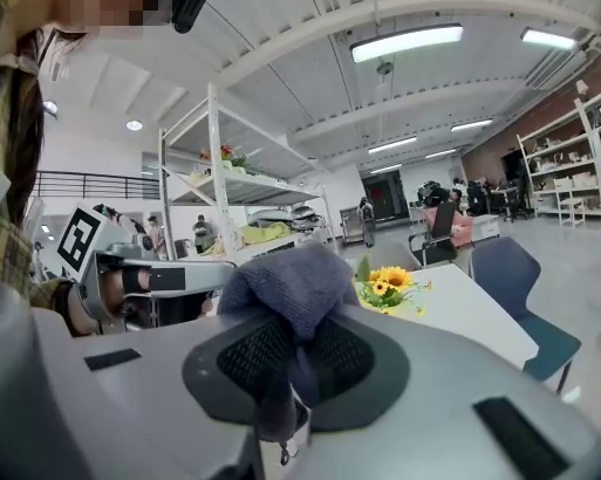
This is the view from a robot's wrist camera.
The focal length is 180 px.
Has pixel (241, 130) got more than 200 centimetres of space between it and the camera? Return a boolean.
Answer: False
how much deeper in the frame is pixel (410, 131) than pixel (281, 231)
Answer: 239 centimetres
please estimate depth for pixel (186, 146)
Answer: 107 centimetres
